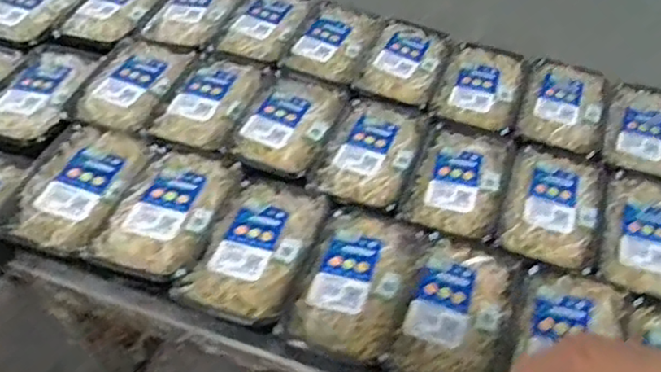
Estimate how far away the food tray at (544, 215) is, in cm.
81.1
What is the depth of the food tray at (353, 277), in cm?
70.7
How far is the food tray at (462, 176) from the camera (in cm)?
83.1
